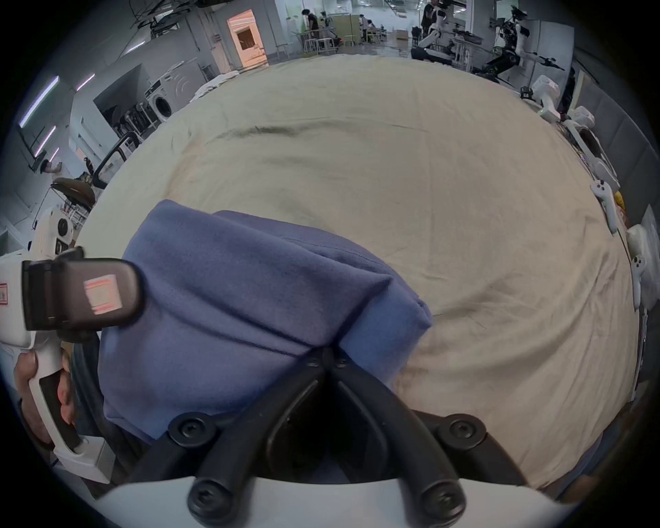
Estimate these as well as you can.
1. Which sits closer to the camera, point (249, 174) or point (184, 154), in this frame?
point (249, 174)
2. distance camera point (276, 130)
(in centimetres)
about 18.8 centimeters
3. In this image, is point (236, 183) over 36 centimeters away from the camera? Reply YES or NO.
NO
